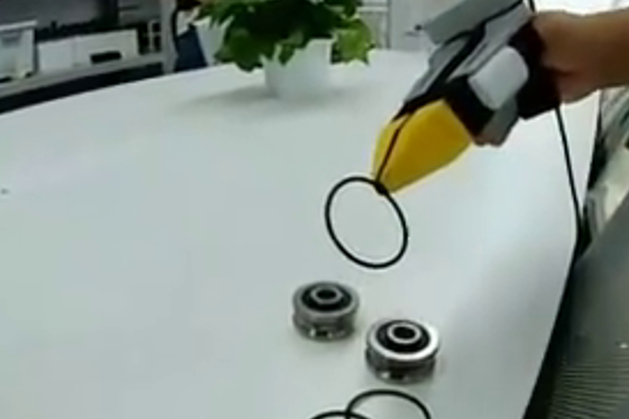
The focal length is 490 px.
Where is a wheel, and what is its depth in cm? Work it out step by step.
Location: (323, 309)
Edge pixels: (293, 310), (358, 310)
Span in pixels = 358 - 293 = 65 px
Physical span ~ 3.9 cm
Distance = focal length * physical span / span in pixels = 490 * 3.9 / 65 = 29.4 cm
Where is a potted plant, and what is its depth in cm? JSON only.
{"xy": [282, 17], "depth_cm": 90.4}
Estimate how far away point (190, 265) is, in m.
0.374
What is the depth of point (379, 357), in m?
0.258
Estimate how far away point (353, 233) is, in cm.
43.0
